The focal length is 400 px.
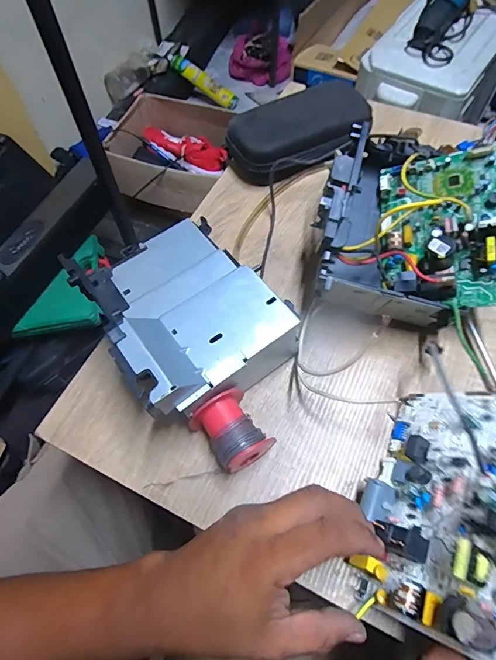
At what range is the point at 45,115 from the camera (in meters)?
1.33

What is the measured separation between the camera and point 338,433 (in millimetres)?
368

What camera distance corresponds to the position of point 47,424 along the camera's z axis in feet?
1.23

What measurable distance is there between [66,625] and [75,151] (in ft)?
4.58

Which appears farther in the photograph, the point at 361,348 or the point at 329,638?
the point at 361,348

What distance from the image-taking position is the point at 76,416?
14.94 inches

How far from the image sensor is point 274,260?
1.507ft

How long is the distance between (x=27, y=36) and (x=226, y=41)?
1.15 metres

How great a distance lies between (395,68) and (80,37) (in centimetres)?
114.5

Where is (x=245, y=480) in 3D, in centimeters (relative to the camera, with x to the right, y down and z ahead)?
(-0.2, 13.1, 35.1)

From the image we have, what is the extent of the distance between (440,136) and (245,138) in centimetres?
27.3

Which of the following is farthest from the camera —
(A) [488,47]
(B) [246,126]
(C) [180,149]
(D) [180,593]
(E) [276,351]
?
(C) [180,149]

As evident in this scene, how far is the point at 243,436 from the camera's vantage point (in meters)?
0.32

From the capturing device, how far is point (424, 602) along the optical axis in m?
0.25

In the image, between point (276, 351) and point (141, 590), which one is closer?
point (141, 590)

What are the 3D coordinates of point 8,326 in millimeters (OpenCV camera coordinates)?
(-545, -9, 919)

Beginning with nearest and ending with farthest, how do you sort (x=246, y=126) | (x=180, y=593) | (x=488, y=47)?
(x=180, y=593) < (x=246, y=126) < (x=488, y=47)

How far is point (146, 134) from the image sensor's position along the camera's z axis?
124.7cm

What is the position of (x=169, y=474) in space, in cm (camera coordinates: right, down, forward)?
(-6.9, 12.7, 35.5)

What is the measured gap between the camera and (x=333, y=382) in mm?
389

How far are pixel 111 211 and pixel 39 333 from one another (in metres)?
0.36

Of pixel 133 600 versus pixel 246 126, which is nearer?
pixel 133 600

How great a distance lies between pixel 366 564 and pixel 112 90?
1769 mm
